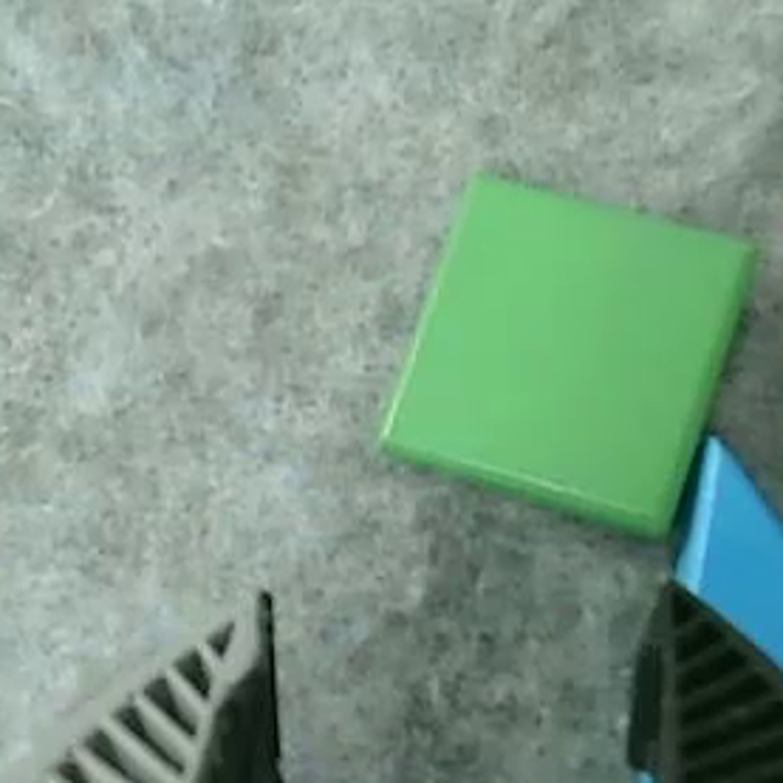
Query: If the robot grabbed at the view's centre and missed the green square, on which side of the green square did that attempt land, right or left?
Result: Left
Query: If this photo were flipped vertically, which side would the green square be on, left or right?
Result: Right
